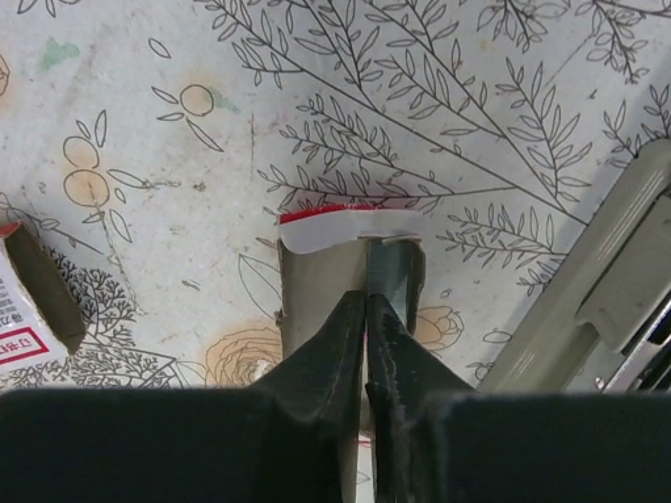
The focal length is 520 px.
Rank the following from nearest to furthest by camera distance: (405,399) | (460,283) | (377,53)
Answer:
(405,399)
(377,53)
(460,283)

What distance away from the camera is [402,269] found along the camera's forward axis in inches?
5.57

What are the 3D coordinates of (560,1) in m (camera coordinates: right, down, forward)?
(0.051, -0.057, 0.112)

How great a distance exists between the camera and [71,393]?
0.035 m

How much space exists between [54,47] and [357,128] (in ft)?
0.254

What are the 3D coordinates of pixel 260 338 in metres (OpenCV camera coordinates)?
(-0.023, 0.027, 0.162)

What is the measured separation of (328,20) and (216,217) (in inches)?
2.38

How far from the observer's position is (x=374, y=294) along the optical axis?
0.140 m

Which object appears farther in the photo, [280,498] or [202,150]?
[202,150]

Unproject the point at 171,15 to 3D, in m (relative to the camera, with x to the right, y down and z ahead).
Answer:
(-0.039, -0.056, 0.123)

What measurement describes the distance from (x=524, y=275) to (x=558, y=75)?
55 millimetres

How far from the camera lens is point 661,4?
0.110 meters

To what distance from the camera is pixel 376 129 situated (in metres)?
0.130

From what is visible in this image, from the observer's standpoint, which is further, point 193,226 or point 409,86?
point 193,226

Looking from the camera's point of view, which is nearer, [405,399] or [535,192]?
[405,399]

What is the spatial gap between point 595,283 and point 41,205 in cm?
15.5

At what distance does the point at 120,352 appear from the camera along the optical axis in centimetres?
17.0

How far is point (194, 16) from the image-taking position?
0.123 metres

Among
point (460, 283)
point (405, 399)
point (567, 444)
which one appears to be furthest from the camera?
point (460, 283)

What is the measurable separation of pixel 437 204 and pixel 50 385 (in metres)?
0.148

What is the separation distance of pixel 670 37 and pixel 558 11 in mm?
27

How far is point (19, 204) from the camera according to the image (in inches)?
5.89

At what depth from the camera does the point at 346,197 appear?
0.455 ft
